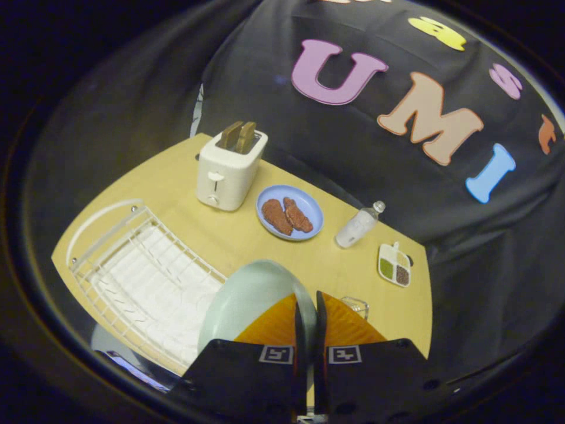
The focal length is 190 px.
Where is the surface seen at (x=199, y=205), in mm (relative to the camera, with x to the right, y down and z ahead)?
(-225, -21, 489)

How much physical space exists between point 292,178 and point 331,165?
0.201 metres

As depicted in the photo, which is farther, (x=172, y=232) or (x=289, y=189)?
(x=289, y=189)

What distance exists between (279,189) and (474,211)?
833mm

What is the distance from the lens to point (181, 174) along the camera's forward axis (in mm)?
550

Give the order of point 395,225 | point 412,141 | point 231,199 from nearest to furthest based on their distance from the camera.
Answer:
1. point 231,199
2. point 412,141
3. point 395,225

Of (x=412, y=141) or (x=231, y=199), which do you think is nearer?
(x=231, y=199)

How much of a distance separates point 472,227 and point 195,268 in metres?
1.060

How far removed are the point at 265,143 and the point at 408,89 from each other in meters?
0.544

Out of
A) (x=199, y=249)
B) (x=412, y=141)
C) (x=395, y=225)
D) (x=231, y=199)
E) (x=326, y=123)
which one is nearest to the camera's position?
(x=199, y=249)

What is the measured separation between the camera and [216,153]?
0.399 metres

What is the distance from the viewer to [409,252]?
2.025 feet

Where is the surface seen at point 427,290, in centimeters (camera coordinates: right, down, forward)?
(52.4, 33.4, 50.6)

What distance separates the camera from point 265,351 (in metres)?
0.063

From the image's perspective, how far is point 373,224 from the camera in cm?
45.3

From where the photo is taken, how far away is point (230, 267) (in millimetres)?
393

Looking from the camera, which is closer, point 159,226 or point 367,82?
point 159,226

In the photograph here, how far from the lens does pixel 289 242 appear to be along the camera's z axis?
19.41 inches

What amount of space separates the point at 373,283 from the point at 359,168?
0.516 metres

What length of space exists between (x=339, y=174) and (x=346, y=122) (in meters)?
0.261

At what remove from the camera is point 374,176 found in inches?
28.16

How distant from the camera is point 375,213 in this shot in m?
0.443

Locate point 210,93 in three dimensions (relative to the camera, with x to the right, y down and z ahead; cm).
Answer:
(-39.2, -67.5, 73.7)
